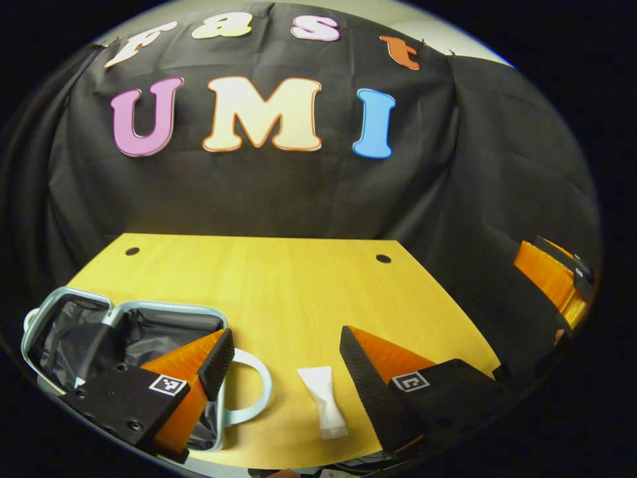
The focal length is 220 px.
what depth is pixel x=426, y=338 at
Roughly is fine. 0.39 m
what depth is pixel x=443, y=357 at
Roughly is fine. 0.33 m
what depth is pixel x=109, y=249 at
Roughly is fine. 0.48 m
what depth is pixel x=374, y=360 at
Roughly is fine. 0.09 m
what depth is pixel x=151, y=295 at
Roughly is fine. 0.37 m
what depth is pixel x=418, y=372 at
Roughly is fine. 0.07 m
